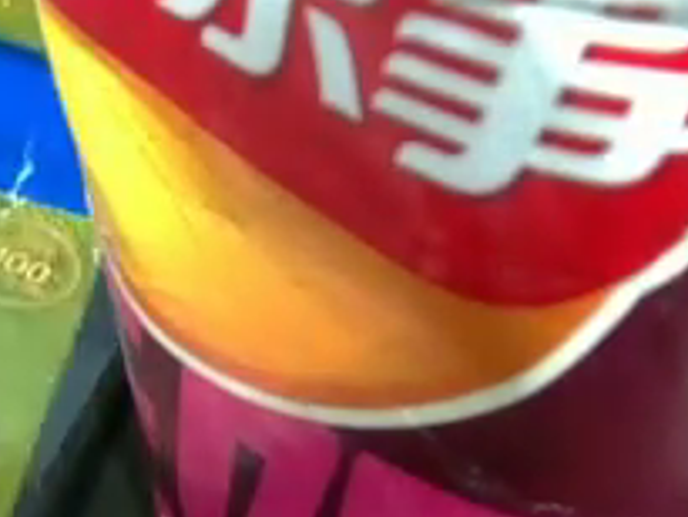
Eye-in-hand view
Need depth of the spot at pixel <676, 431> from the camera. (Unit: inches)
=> About 2.2 in
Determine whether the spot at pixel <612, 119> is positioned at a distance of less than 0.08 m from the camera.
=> Yes
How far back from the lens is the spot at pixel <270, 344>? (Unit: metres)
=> About 0.060 m
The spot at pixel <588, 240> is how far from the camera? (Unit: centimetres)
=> About 5.1 cm
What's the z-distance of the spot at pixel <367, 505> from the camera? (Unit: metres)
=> About 0.063 m
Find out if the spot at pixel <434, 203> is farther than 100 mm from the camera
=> No
